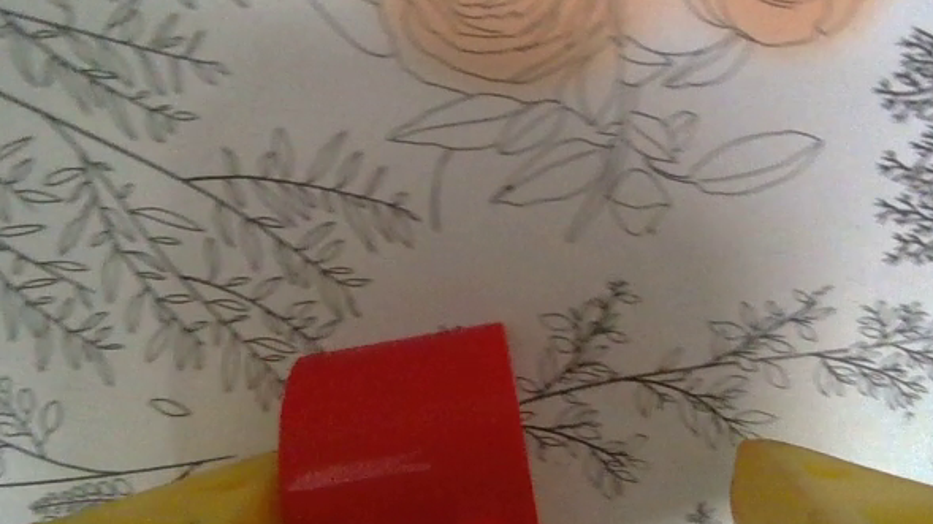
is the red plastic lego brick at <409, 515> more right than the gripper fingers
No.
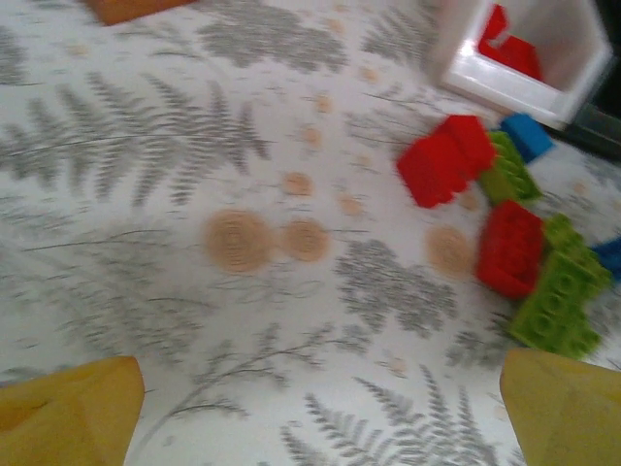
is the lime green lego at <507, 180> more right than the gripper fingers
Yes.
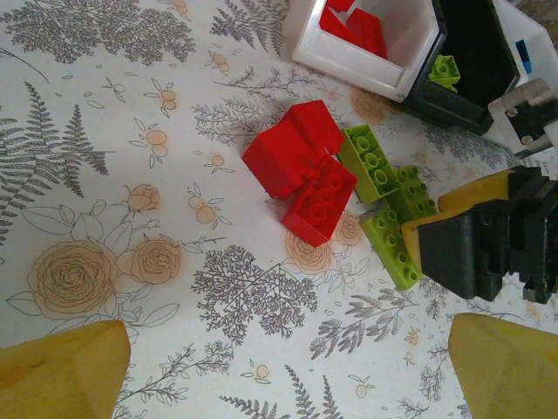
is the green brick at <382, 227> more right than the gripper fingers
Yes.
